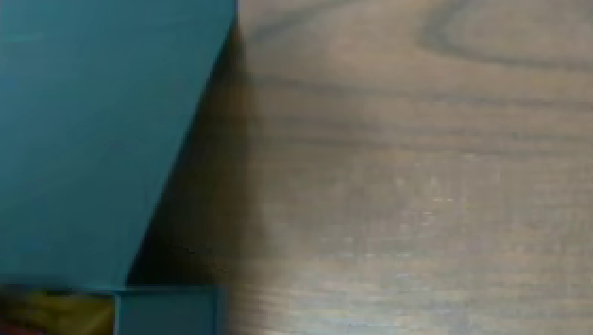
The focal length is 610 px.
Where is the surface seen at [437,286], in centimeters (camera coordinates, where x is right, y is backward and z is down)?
(7.4, -31.2, 6.2)

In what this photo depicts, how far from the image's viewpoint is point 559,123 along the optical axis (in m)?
0.29

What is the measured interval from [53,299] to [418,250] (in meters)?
0.23

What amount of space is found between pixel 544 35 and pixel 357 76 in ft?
0.35

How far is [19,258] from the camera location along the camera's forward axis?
0.34 m

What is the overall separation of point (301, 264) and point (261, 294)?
0.100 ft

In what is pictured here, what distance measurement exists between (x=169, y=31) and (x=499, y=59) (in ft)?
0.69

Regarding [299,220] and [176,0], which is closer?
[299,220]

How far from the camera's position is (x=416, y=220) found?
32.3 centimetres

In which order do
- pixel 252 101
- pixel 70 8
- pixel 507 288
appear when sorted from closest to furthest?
pixel 507 288 → pixel 252 101 → pixel 70 8

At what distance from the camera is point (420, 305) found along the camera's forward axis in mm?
315

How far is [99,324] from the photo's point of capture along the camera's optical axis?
1.235ft

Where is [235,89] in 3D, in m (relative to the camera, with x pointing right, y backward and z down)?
(-0.035, -0.388, -0.047)

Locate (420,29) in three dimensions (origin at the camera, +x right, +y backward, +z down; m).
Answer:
(0.070, -0.338, -0.077)

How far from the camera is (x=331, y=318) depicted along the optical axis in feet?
1.11

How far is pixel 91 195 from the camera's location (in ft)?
1.14

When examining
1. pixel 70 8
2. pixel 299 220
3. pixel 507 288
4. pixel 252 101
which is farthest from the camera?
pixel 70 8

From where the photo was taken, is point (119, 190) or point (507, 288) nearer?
point (507, 288)

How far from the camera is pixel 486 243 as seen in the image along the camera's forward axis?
303mm

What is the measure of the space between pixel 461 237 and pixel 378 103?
0.09 m

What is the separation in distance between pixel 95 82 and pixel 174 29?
2.30 inches

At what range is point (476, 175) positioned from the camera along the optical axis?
311mm

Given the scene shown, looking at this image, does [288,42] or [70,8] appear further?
[70,8]
